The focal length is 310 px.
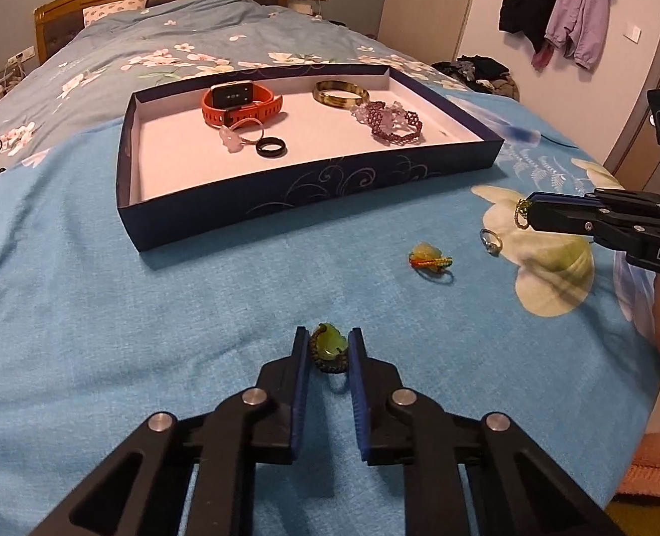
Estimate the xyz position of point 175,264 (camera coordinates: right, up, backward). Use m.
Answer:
(-0.079, 0.002, -0.145)

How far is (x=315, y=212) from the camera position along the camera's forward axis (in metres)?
0.181

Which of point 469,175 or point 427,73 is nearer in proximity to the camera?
point 469,175

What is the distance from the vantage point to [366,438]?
2.79 inches

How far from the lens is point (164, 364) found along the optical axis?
0.371ft

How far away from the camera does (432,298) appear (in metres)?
0.154

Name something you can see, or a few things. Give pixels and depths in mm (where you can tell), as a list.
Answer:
- white floor (318, 135): 238 mm
- orange smartwatch (238, 105)
- rainbow braided band (430, 258)
- black ring (271, 148)
- pink flower ring (233, 138)
- dark braided band (327, 350)

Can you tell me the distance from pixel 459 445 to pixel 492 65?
1.874 meters

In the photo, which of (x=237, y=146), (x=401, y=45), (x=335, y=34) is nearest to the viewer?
(x=237, y=146)

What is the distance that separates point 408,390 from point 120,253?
6.21 inches

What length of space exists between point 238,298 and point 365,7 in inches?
108.98

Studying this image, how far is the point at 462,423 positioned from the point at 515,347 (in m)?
0.091

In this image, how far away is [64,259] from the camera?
13.2 centimetres

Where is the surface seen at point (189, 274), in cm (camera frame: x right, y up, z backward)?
(-7.0, -0.4, -14.3)

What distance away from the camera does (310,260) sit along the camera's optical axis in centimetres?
15.8

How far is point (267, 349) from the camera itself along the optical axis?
0.413ft

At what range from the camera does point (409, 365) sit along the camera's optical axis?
129 millimetres

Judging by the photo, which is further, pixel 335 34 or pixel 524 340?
pixel 335 34
